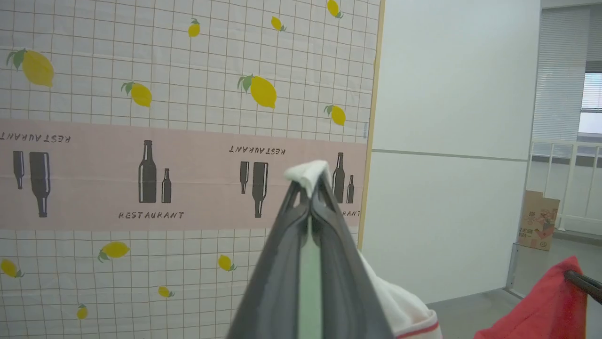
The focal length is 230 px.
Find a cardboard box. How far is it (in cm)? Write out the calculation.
Position in the image: (538, 221)
Edges: (532, 248), (542, 194)
Span in the image = sqrt((542 - 532)**2 + (248 - 194)**2) = 55 px
True span ~ 53.9 cm
Depth = focal length * true span / span in the image = 230 * 53.9 / 55 = 225.4 cm
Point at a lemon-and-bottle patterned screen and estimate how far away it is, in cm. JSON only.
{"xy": [188, 141], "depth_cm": 64.9}
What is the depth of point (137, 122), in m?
0.607
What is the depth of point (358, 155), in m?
0.810
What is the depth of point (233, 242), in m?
0.716
